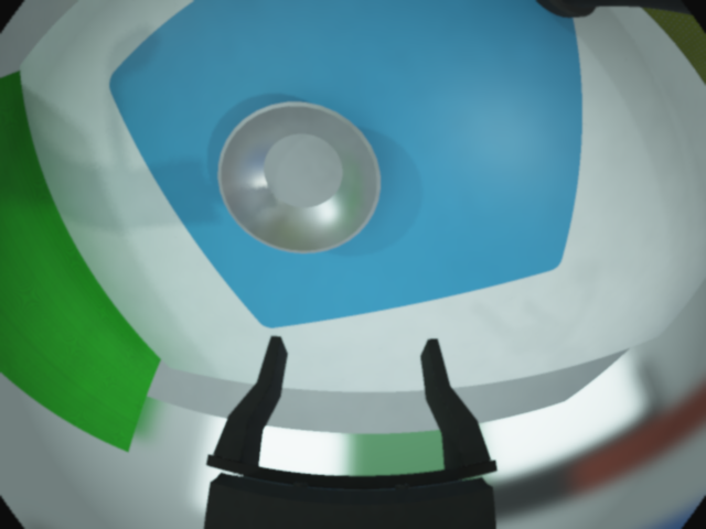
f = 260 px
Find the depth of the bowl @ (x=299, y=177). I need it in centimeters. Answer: In this image, the depth of the bowl @ (x=299, y=177) is roughly 22.6 centimeters.
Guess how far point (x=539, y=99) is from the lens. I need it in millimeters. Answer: The depth of point (x=539, y=99) is 163 millimeters.
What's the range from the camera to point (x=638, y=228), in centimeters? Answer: Relative to the camera, point (x=638, y=228) sits at a depth of 23.7 centimeters.
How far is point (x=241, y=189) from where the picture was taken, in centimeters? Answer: In camera coordinates, point (x=241, y=189) has a depth of 21.5 centimeters.
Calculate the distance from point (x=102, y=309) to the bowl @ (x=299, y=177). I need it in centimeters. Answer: The direct distance between point (x=102, y=309) and the bowl @ (x=299, y=177) works out to 56.1 centimeters.
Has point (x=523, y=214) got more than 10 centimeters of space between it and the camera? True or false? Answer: true
